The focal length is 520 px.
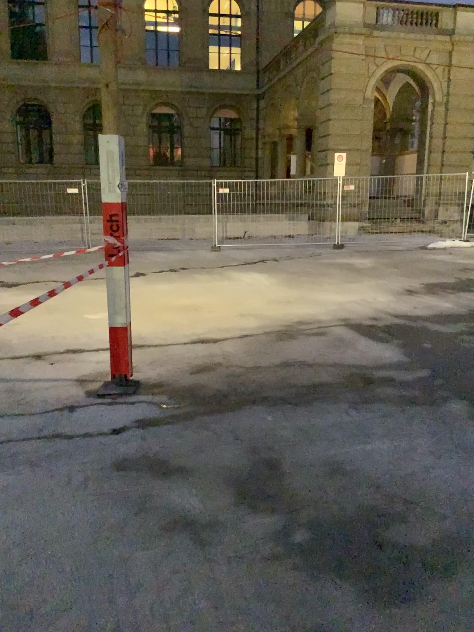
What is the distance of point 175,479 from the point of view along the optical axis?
2.93m

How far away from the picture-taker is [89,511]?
2648 mm

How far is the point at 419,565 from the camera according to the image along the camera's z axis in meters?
2.20

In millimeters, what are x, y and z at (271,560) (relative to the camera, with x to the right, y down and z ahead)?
(153, 1080, 2252)

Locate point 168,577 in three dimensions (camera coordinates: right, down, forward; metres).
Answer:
(-0.28, 1.11, 2.17)

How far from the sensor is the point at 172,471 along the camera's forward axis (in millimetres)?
3012

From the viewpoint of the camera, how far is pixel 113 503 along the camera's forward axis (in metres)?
2.70

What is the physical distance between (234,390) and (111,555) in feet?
6.79

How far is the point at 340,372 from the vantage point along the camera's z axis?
457cm

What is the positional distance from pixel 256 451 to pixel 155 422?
0.84m

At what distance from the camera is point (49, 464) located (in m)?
3.12

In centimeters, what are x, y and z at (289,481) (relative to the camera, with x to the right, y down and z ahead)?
(29, 94, 287)

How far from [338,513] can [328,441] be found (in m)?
0.77

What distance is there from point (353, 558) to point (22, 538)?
151 centimetres

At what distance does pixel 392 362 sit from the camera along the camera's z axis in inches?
188

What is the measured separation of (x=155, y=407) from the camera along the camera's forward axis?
3.94m

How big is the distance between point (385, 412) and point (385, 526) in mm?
1341
